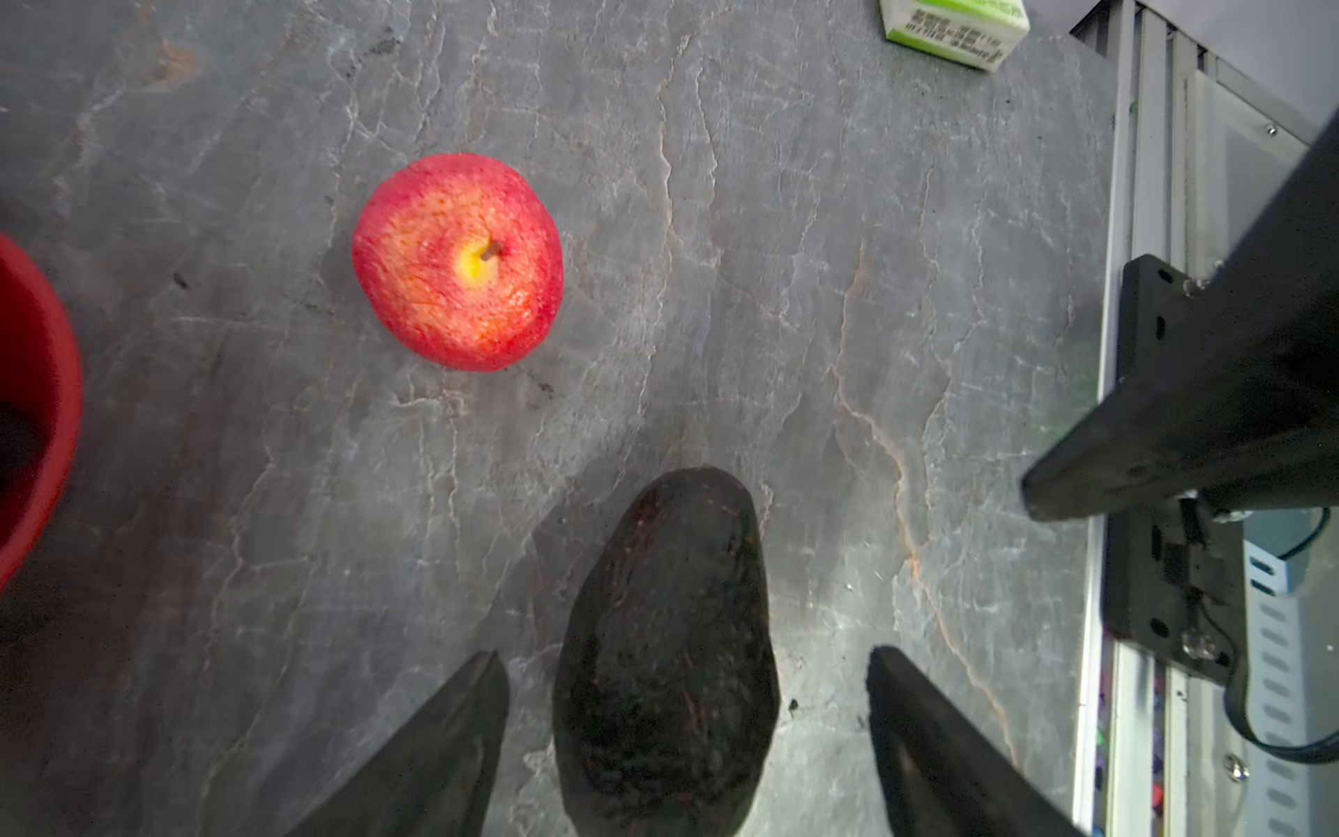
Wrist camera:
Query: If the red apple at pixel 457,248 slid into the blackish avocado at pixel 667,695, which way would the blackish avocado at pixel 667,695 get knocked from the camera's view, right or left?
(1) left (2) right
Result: 2
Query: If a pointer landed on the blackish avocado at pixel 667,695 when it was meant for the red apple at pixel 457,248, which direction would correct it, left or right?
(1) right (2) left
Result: 2
